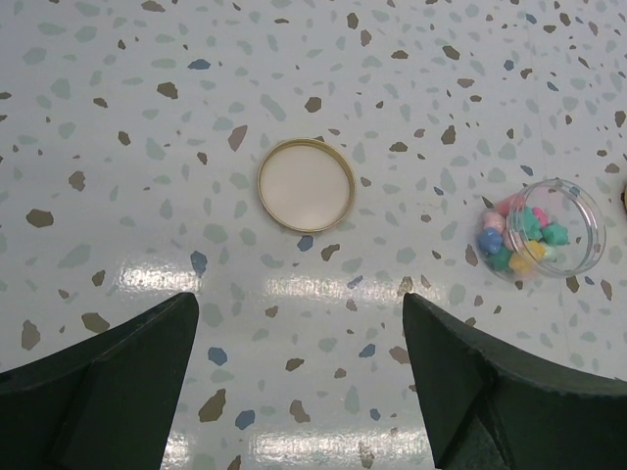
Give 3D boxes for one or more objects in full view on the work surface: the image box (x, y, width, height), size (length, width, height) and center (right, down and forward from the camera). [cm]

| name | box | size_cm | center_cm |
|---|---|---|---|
| clear plastic jar | [477, 178, 128, 103] | [13.7, 8.6, 5.7] | [22.2, -0.6, 34.5] |

